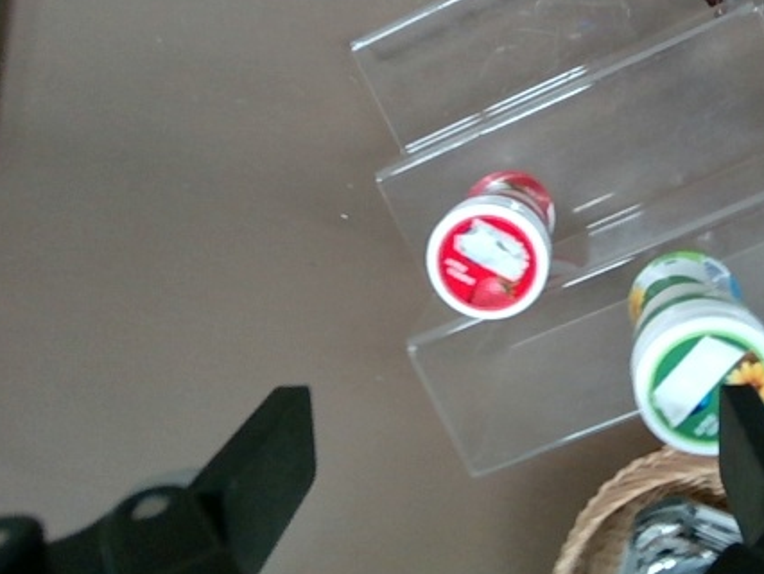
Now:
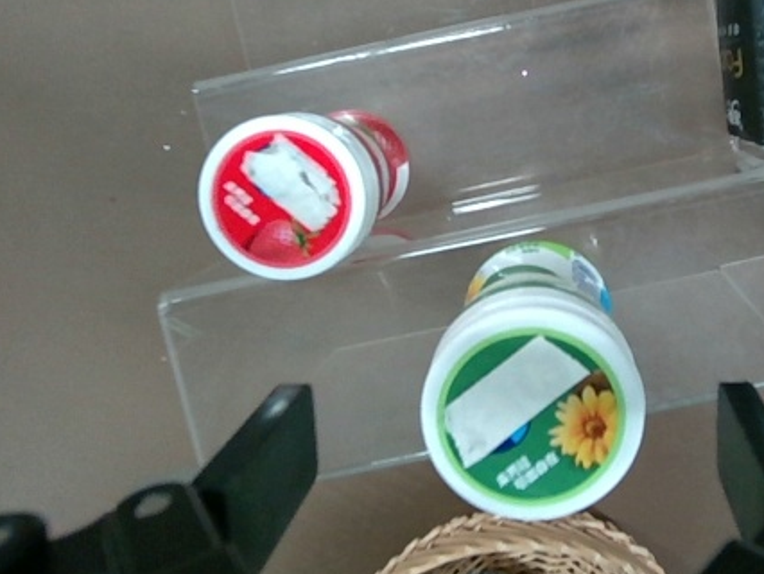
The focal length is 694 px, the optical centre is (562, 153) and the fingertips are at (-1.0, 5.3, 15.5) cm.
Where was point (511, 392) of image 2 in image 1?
[694, 376]
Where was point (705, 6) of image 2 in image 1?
[760, 26]
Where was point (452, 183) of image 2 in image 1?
[589, 208]
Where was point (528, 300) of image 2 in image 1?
[689, 312]
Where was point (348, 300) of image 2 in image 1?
[541, 320]
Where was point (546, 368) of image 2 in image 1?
[714, 356]
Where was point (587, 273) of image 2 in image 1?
[716, 270]
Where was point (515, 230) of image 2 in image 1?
[651, 243]
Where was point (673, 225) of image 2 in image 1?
out of view
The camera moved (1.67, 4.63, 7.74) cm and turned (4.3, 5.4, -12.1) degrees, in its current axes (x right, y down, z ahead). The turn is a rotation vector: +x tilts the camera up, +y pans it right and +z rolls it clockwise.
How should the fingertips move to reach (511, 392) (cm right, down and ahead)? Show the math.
In image 1: (694, 376)
Lens distortion: small
Without the rotation = (694, 376) rotated by (-4.3, -5.4, 12.1) degrees = (575, 449)
Disparity in x = 575 - 511 = 64 px
Pixels from centre = 575 - 562 = 13 px
Depth = (focal length * move right - pixels from centre * move ahead) / disparity = (694 * 1.67 - 13 * 7.74) / 64 = (1158.98 - 100.62) / 64 = 1058.36 / 64 = 16.5 cm
Right of the camera = (x - centre x) * depth / focal length = (511 - 562) * 16.5 / 694 = -1.2 cm
Down from the camera = (y - centre y) * depth / focal length = (392 - 153) * 16.5 / 694 = 5.7 cm
From the fingertips = (right, down, depth) - fingertips = (-1.2, 5.7, 16.5) - (-1.0, 5.3, 15.5) = (-0.2, 0.4, 1.0) cm
Would closing now pinch that exact spot? maybe
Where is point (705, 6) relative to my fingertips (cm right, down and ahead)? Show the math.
In image 1: (760, 26)
Lens distortion: small
Without the rotation = (760, 26) rotated by (-4.3, -5.4, 12.1) degrees = (706, 117)
Disparity in y = 117 - 6 = 111 px
Pixels from centre = 117 - 153 = -36 px
Depth = (focal length * move down - pixels from centre * move ahead) / disparity = (694 * 4.63 - (-36) * 7.74) / 111 = (3213.22 - (-278.64)) / 111 = 3491.86 / 111 = 31.5 cm
Right of the camera = (x - centre x) * depth / focal length = (705 - 562) * 31.5 / 694 = 6.5 cm
Down from the camera = (y - centre y) * depth / focal length = (6 - 153) * 31.5 / 694 = -6.7 cm
From the fingertips = (right, down, depth) - fingertips = (6.5, -6.7, 31.5) - (-1.0, 5.3, 15.5) = (7.5, -12.0, 16.0) cm
Would closing now pinch that exact spot? no
